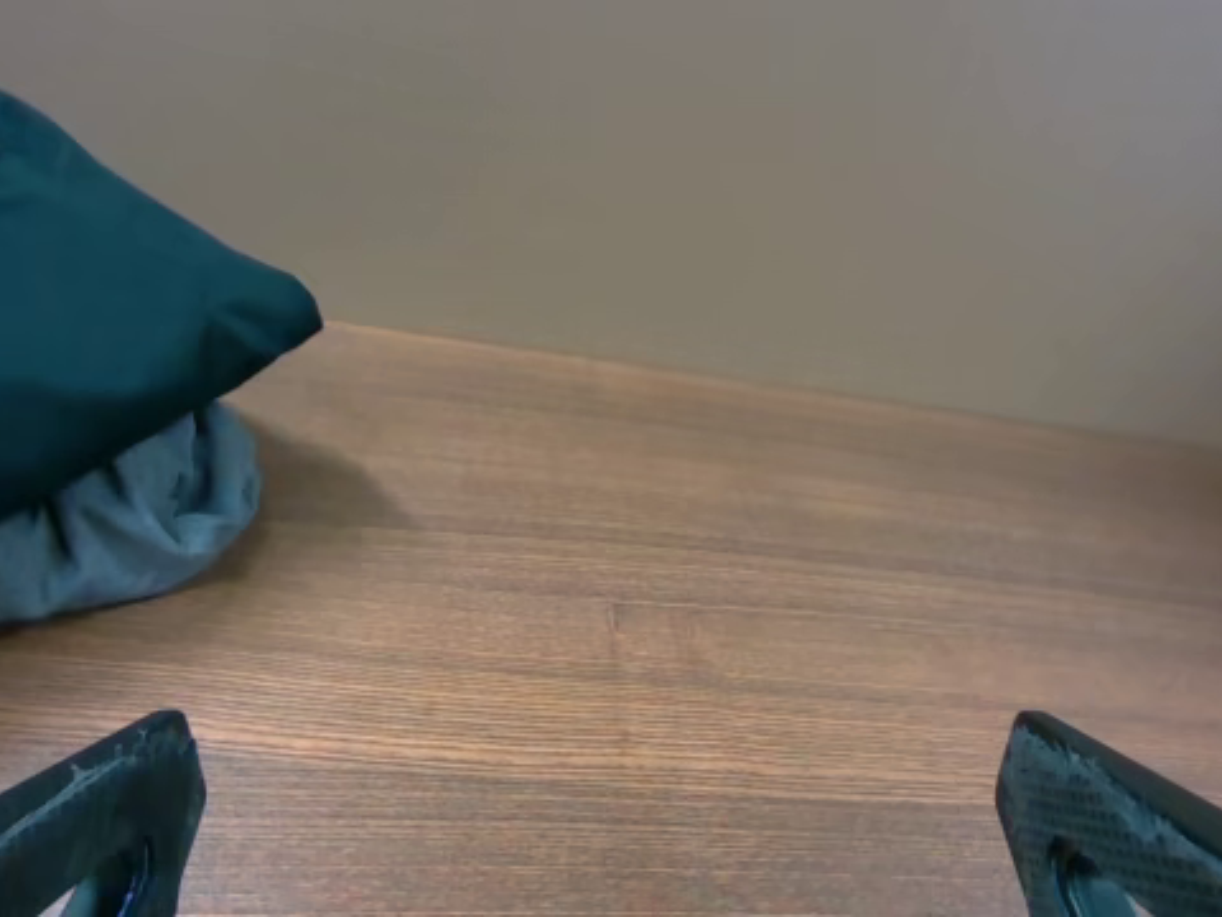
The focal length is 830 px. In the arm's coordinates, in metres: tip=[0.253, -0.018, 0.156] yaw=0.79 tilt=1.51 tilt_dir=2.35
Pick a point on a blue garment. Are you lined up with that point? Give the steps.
Blue garment: at (138, 523)
Spot straight below the gripper: below the picture
Error right in the picture ~ -0.150 m
Error up in the picture ~ 0.185 m
Picture right, in the arm's axes = (cos(yaw), sin(yaw)) = (cos(0.79), sin(0.79)) = (0.704, 0.710)
Picture up, in the arm's axes = (-sin(yaw), cos(yaw)) = (-0.710, 0.704)
Move = error right * picture right + error up * picture up = -0.150 * (0.704, 0.710) + 0.185 * (-0.710, 0.704) = (-0.237, 0.024) m
New position = tip + move = (0.253, -0.018) + (-0.237, 0.024) = (0.016, 0.006) m
Distance to move = sqrt((-0.237)**2 + 0.024**2) = 0.238 m
Lined up (within 0.02 m)? 0.238 >= 0.02, so no
